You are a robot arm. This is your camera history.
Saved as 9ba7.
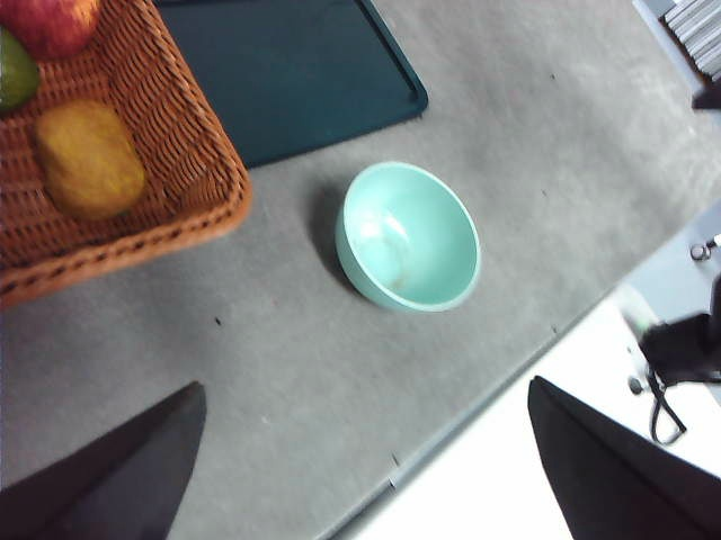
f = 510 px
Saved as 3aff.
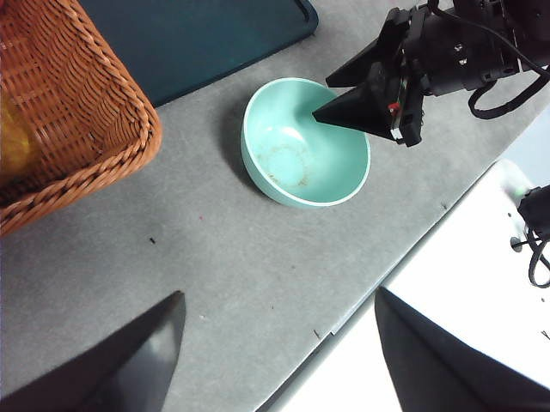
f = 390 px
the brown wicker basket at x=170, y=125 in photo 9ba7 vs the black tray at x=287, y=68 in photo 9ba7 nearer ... brown wicker basket
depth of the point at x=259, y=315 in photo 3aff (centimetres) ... 32.4
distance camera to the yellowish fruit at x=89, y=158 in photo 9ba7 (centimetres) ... 29.5
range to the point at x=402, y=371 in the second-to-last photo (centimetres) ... 40.0
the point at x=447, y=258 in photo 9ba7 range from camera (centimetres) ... 42.8
